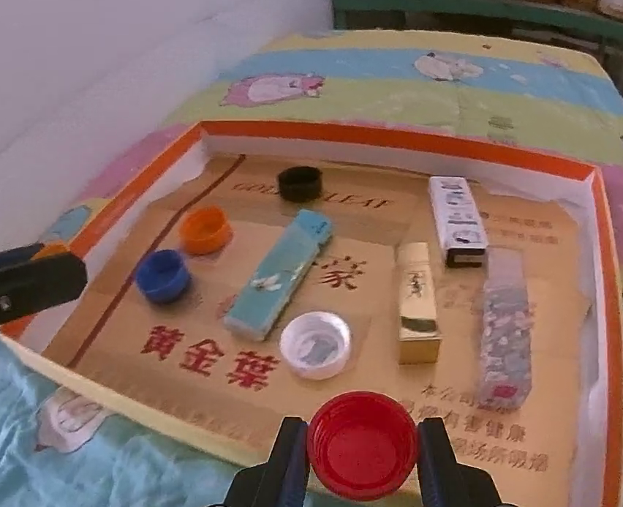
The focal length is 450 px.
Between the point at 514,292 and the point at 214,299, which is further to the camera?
the point at 214,299

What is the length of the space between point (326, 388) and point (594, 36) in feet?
6.087

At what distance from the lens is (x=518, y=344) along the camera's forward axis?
170 mm

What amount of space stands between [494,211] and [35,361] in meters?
0.279

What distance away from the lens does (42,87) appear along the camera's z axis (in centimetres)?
32.8

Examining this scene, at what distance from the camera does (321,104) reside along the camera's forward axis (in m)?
0.427

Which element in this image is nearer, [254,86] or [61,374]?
[61,374]

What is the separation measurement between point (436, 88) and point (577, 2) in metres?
0.711

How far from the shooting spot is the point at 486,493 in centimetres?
7.6

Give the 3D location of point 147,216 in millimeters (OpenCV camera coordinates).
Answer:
(-115, -28, 303)

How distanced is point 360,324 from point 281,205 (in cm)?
11.6

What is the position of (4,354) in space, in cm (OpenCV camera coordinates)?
(-20.1, 5.6, 23.8)

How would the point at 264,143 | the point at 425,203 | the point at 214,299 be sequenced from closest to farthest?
1. the point at 214,299
2. the point at 425,203
3. the point at 264,143

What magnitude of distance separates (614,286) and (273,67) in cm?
49.2

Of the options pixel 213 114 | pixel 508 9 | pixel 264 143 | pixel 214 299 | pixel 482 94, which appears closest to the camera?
pixel 214 299

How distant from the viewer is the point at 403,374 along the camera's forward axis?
190 millimetres

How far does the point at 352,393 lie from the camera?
0.122 m

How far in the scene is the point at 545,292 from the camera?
0.695ft

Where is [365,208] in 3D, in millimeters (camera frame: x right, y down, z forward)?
(33, -28, 282)

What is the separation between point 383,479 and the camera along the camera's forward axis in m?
0.108

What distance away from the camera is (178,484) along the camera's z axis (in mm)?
166

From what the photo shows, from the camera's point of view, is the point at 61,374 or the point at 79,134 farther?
the point at 79,134

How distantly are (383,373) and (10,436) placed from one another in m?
0.203
